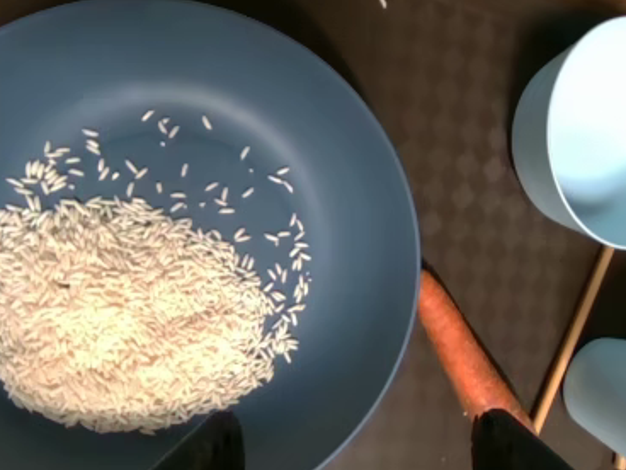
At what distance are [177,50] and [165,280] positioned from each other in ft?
0.32

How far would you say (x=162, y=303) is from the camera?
24.6cm

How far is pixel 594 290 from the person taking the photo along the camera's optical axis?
32.4 cm

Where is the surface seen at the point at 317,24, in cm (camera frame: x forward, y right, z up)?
(26.8, 0.2, 10.1)

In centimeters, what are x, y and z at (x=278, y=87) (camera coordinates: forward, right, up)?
(23.7, -1.4, 6.2)

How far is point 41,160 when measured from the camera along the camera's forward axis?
233mm

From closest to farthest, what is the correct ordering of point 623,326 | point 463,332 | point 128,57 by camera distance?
point 128,57 < point 463,332 < point 623,326

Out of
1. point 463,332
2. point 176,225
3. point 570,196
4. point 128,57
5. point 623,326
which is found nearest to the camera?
point 128,57

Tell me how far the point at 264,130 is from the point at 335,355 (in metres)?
0.11

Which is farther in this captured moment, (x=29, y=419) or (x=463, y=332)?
(x=463, y=332)

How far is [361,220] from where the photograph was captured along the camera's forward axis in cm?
25.5

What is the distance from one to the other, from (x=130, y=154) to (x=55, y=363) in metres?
0.09

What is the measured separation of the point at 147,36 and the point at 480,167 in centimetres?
18.0

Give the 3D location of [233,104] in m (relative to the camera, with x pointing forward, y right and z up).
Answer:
(0.249, -0.035, 0.058)

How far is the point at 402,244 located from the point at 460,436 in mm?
136

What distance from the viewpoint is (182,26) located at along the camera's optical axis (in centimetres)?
21.4

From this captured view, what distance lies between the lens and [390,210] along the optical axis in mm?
242

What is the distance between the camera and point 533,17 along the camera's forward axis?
0.993ft

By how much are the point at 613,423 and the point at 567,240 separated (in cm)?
10.5

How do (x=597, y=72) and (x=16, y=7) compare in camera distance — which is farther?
(x=597, y=72)

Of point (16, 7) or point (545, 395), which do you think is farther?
point (545, 395)

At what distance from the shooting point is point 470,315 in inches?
11.96

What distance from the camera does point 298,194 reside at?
265 mm
